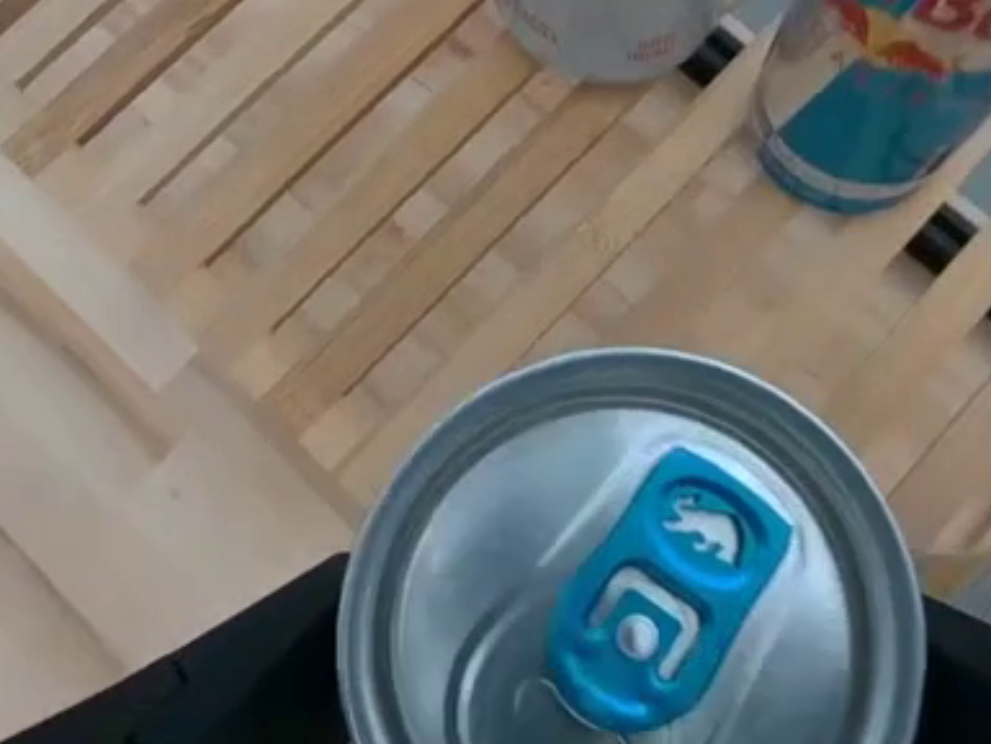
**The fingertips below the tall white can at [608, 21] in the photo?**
Yes.

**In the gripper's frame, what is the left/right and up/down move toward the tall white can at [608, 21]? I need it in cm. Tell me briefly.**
It's 1.4 centimeters right and 8.0 centimeters up.

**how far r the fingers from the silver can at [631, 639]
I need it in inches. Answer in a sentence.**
The Euclidean distance from the gripper fingertips to the silver can at [631, 639] is 1.3 inches.

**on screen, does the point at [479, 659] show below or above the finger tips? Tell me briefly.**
The point at [479, 659] appears below the finger tips in the shot.

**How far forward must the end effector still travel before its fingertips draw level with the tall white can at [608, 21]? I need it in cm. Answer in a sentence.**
Moving straight along its axis, the tool tip reaches the level of the tall white can at [608, 21] after 13.0 centimeters.

